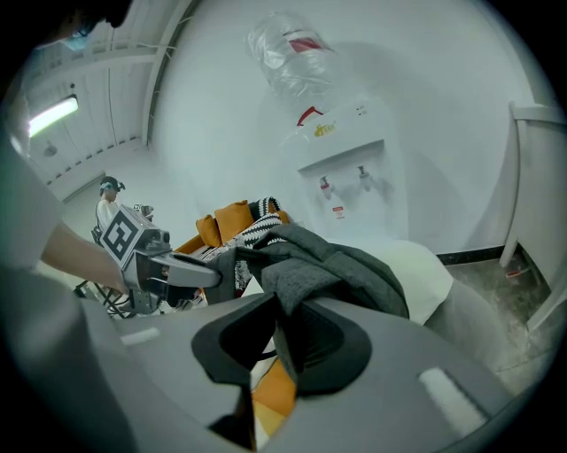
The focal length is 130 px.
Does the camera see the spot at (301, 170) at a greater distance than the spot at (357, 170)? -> yes
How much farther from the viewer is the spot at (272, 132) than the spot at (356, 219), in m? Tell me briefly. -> Just about 0.277 m.
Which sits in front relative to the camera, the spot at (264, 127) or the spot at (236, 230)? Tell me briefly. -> The spot at (264, 127) is in front.
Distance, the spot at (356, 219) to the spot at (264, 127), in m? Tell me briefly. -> Close to 0.708 m.
